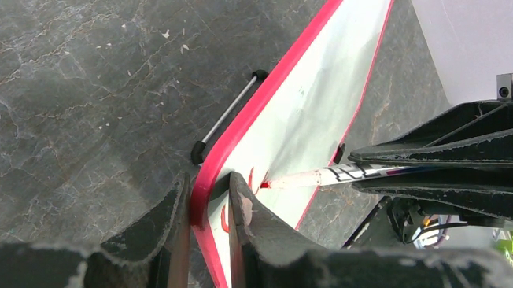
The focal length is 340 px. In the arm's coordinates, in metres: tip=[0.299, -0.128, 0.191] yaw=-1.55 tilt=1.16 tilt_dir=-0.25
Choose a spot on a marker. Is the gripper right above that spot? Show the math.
Marker: at (315, 177)
Where the gripper would land: (101, 194)
Offset right in the image ≈ 0.075 m
Offset up in the image ≈ 0.005 m
Image right, in the arm's axes = (cos(yaw), sin(yaw)) = (cos(-1.55), sin(-1.55)) = (0.021, -1.000)
Image up, in the arm's axes = (-sin(yaw), cos(yaw)) = (1.000, 0.021)
Move = offset right * image right + offset up * image up = 0.075 * (0.021, -1.000) + 0.005 * (1.000, 0.021) = (0.007, -0.075) m
Target = tip + move = (0.299, -0.128) + (0.007, -0.075) = (0.306, -0.203) m
Length of the move = sqrt(0.007^2 + (-0.075)^2) = 0.075 m
Lined up (within 0.02 m)? 0.075 >= 0.02, so no
